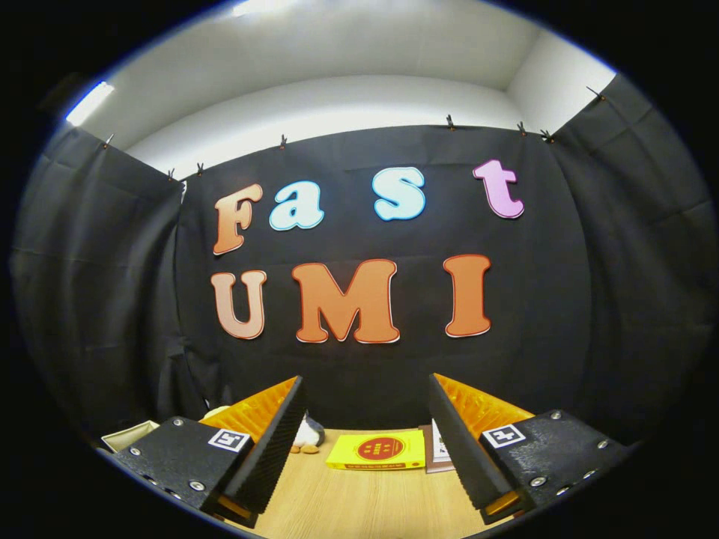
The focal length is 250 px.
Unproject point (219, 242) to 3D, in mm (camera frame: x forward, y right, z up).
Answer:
(994, -644, 150)

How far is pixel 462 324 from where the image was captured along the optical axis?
2.384ft

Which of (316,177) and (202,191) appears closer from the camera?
(316,177)

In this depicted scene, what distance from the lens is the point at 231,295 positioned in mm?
940

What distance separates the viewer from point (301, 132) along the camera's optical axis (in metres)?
1.011

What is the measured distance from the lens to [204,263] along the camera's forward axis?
3.327 ft

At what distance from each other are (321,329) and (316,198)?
55.8cm

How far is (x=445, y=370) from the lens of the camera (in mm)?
713

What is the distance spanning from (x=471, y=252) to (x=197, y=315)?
1.203 meters

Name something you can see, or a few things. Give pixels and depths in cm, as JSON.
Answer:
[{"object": "yellow packet", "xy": [377, 452], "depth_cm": 46.5}]

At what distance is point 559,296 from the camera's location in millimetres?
661

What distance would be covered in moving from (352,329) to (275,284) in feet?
1.147

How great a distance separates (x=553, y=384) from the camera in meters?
0.605

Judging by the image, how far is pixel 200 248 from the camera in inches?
40.65

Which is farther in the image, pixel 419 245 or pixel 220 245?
pixel 220 245

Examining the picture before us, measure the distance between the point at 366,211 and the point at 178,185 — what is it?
47.45 inches

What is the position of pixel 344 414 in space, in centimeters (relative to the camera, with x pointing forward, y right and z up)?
(75.5, -6.1, -60.8)

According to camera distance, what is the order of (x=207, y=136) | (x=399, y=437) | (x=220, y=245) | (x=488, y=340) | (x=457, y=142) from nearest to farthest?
1. (x=399, y=437)
2. (x=488, y=340)
3. (x=457, y=142)
4. (x=220, y=245)
5. (x=207, y=136)
